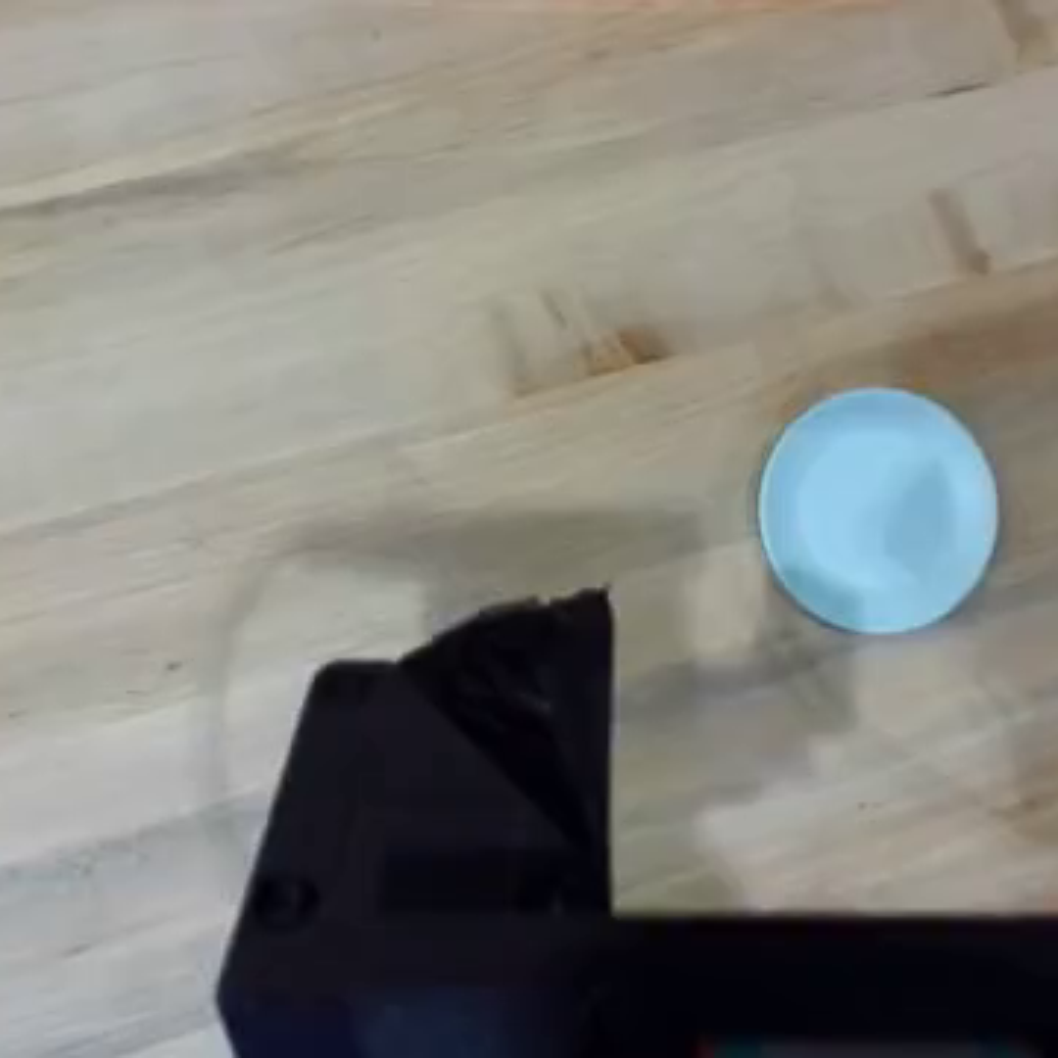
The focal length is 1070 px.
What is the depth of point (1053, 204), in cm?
52.4
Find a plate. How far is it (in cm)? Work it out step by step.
Position in the image: (877, 495)
Opposite edges: (878, 389), (878, 633)
Span in the image = 633 - 389 = 244 px
True span: about 11.4 cm
Depth = focal length * true span / span in the image = 1070 * 11.4 / 244 = 50.0 cm
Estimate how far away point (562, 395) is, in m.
0.493
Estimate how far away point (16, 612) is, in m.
0.462
